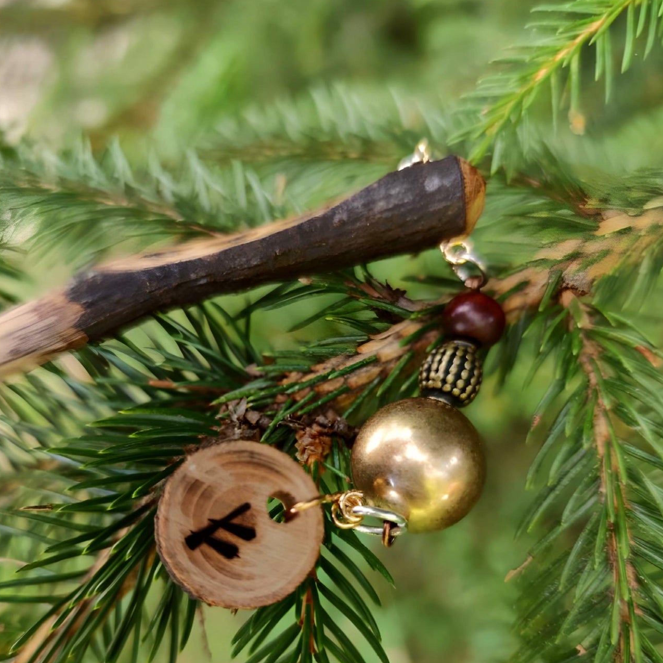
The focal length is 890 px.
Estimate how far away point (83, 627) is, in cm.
11.3
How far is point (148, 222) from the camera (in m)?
0.137
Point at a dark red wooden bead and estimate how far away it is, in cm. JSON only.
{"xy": [473, 318], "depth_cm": 11.9}
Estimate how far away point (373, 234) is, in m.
0.114
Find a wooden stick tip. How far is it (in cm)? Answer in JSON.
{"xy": [472, 193], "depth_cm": 11.2}
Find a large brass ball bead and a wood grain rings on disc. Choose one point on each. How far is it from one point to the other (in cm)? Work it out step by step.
Large brass ball bead: pixel (419, 463), depth ≈ 11.5 cm
Wood grain rings on disc: pixel (237, 524), depth ≈ 11.2 cm
Difference in the image plane ≈ 2.4 cm
Depth difference = 11.5 − 11.2 = 0.3 cm
Straight-line distance = √(difference in the image plane² + depth difference²) = √(2.4² + 0.3²) = 2.4 cm
